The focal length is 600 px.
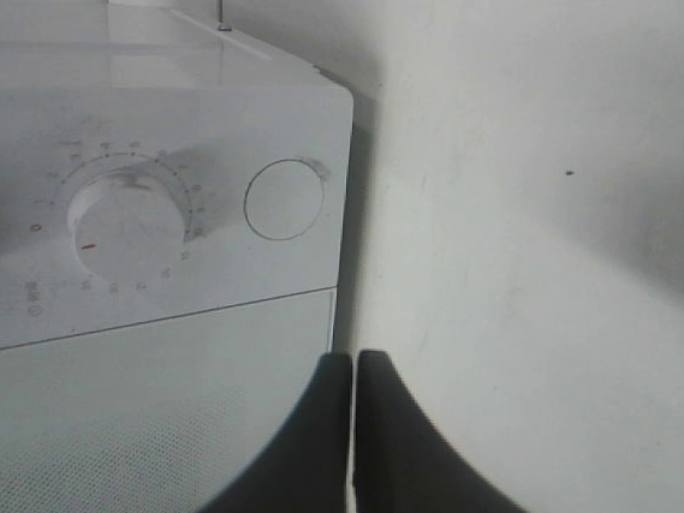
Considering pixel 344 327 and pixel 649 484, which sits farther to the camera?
pixel 344 327

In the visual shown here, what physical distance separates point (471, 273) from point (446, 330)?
30 millimetres

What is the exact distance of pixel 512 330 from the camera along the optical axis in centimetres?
19.6

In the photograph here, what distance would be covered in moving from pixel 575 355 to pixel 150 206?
14.5 cm

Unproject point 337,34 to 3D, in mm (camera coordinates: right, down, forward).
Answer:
(-2, -107, 288)

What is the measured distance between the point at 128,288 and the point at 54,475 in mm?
90

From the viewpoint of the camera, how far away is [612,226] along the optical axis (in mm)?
156

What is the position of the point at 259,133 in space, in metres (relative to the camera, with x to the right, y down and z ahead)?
(-0.032, -0.048, 0.232)

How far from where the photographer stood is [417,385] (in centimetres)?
25.3

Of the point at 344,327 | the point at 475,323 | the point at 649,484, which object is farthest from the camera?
the point at 344,327

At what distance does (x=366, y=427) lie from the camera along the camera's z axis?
3.77 inches

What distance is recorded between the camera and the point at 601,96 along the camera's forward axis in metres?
0.155

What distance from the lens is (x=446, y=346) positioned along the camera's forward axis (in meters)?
0.231

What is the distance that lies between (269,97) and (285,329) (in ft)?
0.352

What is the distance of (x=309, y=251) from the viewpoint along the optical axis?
26.6 cm

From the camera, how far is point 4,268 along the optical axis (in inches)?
8.32

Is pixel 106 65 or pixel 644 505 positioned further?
pixel 106 65

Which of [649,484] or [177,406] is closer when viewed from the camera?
[649,484]

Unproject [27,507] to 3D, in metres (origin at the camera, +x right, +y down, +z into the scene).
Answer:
(-0.131, 0.105, 0.257)

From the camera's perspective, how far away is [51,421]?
0.806ft

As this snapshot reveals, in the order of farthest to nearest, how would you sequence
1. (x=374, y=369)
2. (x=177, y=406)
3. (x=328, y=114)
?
(x=177, y=406)
(x=328, y=114)
(x=374, y=369)

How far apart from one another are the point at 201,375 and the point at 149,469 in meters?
0.051

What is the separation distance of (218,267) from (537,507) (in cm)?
14.6
